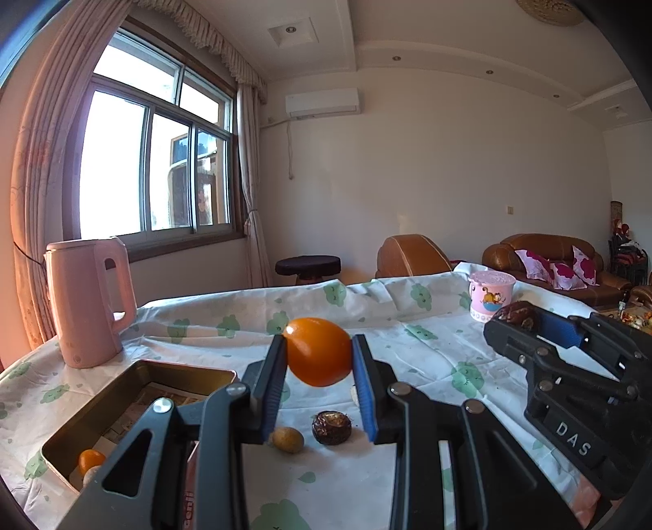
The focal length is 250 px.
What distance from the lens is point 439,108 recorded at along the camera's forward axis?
80.14 inches

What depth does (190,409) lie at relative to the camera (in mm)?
69

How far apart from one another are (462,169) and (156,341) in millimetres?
2860

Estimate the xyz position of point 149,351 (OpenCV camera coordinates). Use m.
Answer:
(-0.291, 0.124, 0.344)

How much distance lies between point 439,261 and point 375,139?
166.5 cm

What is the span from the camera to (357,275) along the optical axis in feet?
8.54

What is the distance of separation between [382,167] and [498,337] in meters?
2.56

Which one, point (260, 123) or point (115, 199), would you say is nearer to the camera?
point (115, 199)

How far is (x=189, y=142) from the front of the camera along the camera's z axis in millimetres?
1566

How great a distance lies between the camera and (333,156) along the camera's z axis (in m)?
2.38

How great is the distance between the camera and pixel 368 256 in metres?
2.55

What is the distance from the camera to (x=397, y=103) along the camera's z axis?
2.11 metres

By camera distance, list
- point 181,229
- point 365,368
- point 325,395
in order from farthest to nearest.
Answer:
point 181,229, point 325,395, point 365,368

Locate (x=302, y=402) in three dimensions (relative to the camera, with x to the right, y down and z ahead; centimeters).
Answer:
(-1.8, 13.6, 25.2)

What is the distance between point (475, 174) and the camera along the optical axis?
214.0cm

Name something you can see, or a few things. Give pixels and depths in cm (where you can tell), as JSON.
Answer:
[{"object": "small orange fruit", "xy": [90, 460]}, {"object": "pink kettle", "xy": [87, 302]}, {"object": "pink cartoon cup", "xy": [490, 294], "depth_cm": 37.9}, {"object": "cloud-print tablecloth", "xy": [428, 359], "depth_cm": 30.6}, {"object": "small tan fruit", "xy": [287, 439], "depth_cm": 17.8}, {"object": "open gold-coloured metal tin", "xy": [102, 412]}]

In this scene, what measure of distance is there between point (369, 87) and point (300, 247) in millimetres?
1997

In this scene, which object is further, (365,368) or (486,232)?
(486,232)
